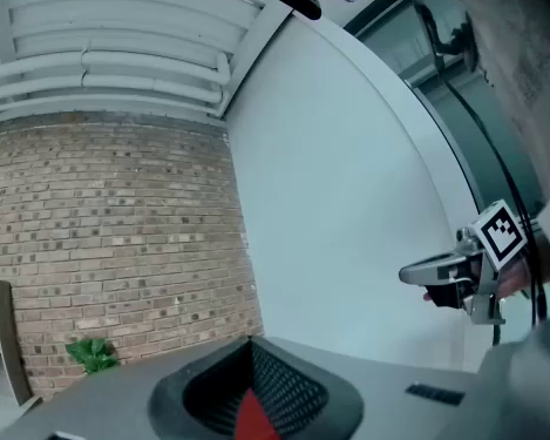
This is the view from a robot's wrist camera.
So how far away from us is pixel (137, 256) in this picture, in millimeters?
757 millimeters.
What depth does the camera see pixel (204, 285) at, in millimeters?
932 millimeters.
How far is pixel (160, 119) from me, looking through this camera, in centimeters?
116.8 centimeters.
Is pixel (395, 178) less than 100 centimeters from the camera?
Yes.
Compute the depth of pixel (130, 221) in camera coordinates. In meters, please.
0.798 meters.
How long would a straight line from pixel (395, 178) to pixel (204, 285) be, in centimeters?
106.6 centimeters.
